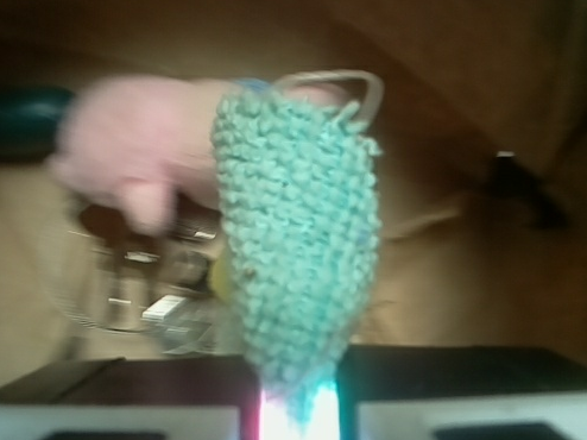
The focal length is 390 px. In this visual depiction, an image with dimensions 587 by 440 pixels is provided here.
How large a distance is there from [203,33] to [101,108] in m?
0.07

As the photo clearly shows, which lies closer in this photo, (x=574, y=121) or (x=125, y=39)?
(x=574, y=121)

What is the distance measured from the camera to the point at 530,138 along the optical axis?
0.351 ft

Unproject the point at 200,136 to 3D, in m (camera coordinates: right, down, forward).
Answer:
(-0.026, -0.023, 0.109)

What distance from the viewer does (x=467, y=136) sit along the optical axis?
0.16 meters

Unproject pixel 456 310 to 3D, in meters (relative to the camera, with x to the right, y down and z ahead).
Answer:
(0.063, 0.035, 0.149)

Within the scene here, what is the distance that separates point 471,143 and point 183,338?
0.441ft

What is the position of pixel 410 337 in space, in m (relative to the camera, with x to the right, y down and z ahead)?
(0.044, 0.043, 0.144)

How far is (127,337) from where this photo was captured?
0.13m

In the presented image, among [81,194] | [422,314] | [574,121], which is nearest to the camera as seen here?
[574,121]

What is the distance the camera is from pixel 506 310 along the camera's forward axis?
0.15 m

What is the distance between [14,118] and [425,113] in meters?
0.15

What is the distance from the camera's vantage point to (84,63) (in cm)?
15.8

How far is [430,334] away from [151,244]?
109 millimetres

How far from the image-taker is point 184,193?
0.391ft

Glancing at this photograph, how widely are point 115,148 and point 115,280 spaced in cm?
5.2

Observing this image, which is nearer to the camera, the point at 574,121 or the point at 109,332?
the point at 574,121

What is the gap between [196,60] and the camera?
16.2 centimetres

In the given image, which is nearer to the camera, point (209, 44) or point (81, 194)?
point (81, 194)

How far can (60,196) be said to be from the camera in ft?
0.47

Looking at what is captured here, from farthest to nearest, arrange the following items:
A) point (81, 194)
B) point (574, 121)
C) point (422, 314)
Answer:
point (422, 314)
point (81, 194)
point (574, 121)

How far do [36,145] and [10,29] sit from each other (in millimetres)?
56

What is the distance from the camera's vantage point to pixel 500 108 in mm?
111
